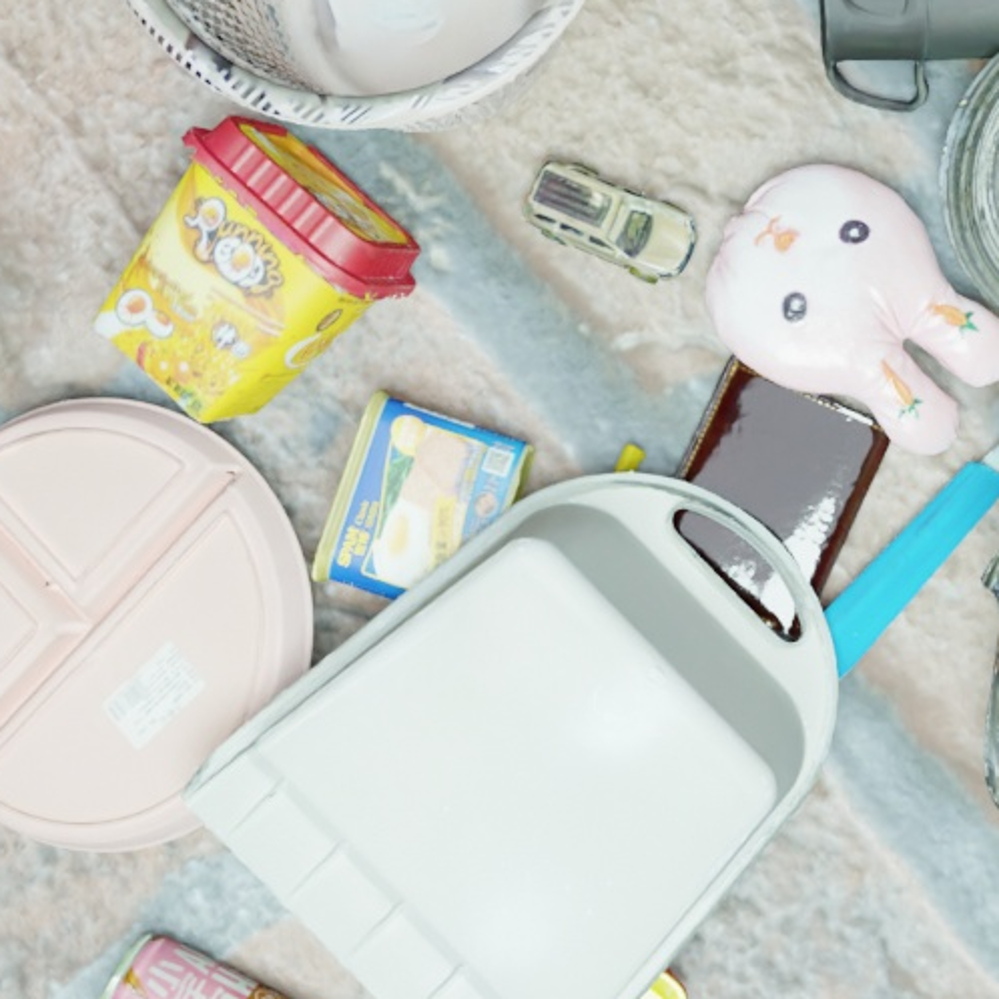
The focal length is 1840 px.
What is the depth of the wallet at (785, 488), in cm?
95.0
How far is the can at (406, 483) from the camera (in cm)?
92.9
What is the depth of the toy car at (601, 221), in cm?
94.7
